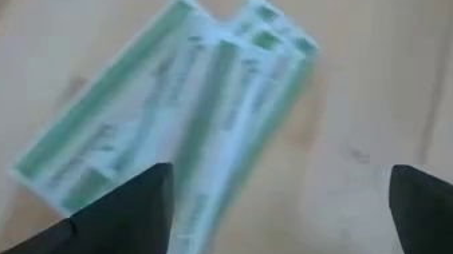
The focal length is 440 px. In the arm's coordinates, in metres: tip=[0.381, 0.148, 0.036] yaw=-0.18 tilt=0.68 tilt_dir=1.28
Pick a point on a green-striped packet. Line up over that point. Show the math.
Green-striped packet: at (121, 94)
Spot straight below the gripper: (261, 200)
Offset right in the image ≈ -0.052 m
Offset up in the image ≈ 0.037 m
Image right, in the arm's axes = (cos(yaw), sin(yaw)) = (cos(-0.18), sin(-0.18)) = (0.984, -0.179)
Image up, in the arm's axes = (-sin(yaw), cos(yaw)) = (0.179, 0.984)
Move = offset right * image right + offset up * image up = -0.052 * (0.984, -0.179) + 0.037 * (0.179, 0.984) = (-0.045, 0.046) m
New position = tip + move = (0.381, 0.148) + (-0.045, 0.046) = (0.336, 0.194) m
Distance to move = sqrt((-0.045)^2 + 0.046^2) = 0.064 m
Lined up already (within 0.02 m)? 0.064 >= 0.02, so no
